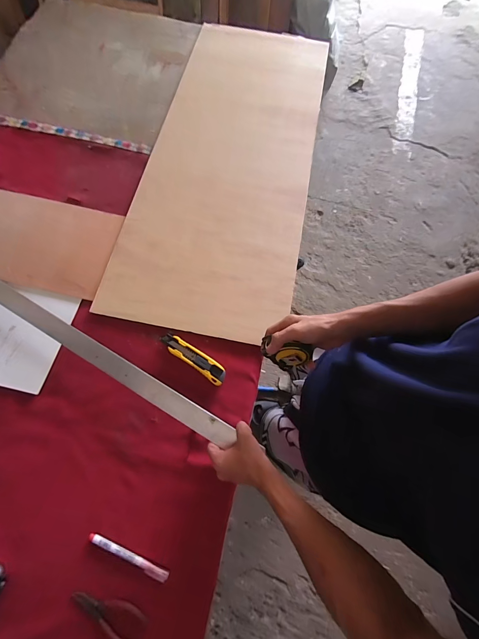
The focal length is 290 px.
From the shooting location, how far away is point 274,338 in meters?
0.428

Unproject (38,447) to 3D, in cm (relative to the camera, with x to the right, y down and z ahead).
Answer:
(-36.2, 23.0, 54.4)

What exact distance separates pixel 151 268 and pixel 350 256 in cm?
126.5

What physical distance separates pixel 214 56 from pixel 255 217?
0.588 m

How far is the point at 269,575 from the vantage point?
115.6cm

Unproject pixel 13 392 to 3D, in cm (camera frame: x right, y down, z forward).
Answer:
(-41.9, 13.5, 56.1)

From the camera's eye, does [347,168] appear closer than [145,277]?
No

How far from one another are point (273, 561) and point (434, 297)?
1251 millimetres

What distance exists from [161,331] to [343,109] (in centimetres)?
212.2

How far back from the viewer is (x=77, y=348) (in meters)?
0.563

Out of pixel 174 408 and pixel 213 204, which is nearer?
pixel 174 408

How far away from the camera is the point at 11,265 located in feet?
2.081

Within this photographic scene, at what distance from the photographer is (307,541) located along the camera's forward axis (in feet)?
1.211

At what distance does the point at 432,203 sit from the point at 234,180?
1561 mm

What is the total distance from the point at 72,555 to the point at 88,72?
3.769ft

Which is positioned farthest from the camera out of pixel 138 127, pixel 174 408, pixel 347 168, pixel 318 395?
pixel 347 168

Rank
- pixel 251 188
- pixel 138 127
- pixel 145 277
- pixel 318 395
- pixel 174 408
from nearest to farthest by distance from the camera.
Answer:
1. pixel 318 395
2. pixel 174 408
3. pixel 145 277
4. pixel 251 188
5. pixel 138 127

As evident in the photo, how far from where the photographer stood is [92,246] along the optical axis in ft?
2.145

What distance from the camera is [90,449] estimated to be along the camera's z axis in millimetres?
545

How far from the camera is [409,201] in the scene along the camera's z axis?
171.4cm

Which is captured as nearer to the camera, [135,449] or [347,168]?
[135,449]

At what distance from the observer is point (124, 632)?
17.89 inches

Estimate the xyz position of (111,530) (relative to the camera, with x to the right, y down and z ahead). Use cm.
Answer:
(-21.1, 34.8, 50.0)
